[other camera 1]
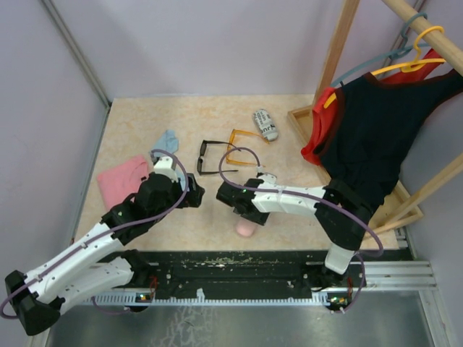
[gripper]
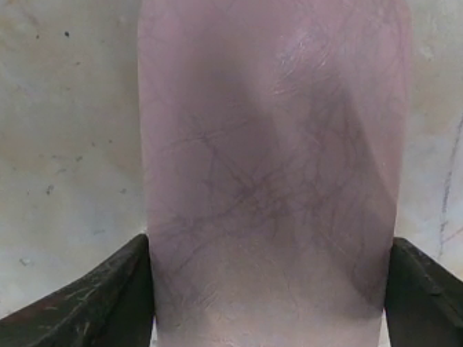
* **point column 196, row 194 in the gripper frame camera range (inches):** 5.1
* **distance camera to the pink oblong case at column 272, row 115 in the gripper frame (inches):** 4.7
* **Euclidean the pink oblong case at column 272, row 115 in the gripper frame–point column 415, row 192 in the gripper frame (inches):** 2.5
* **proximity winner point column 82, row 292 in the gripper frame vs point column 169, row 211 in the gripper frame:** point column 82, row 292 in the gripper frame
